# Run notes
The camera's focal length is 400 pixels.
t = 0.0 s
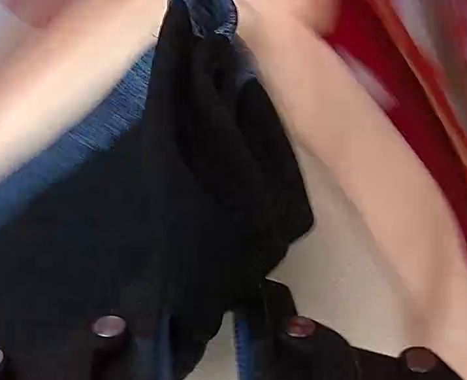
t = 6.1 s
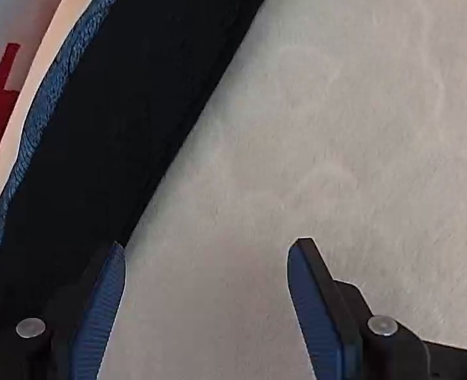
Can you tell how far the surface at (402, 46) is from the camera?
161 mm.
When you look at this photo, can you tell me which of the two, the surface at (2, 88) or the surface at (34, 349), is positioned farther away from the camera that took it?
It would be the surface at (2, 88).
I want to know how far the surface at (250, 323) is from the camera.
Somewhere near 183 mm.
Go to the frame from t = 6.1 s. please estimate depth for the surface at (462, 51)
Looks like 146 mm.
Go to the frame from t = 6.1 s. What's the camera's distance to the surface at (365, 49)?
Estimated at 171 mm.
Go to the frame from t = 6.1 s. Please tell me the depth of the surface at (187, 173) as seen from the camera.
Somewhere near 215 mm.
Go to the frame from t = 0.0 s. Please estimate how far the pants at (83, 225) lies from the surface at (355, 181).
I get 124 mm.
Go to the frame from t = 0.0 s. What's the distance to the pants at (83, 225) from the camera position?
The camera is 183 mm from the pants at (83, 225).
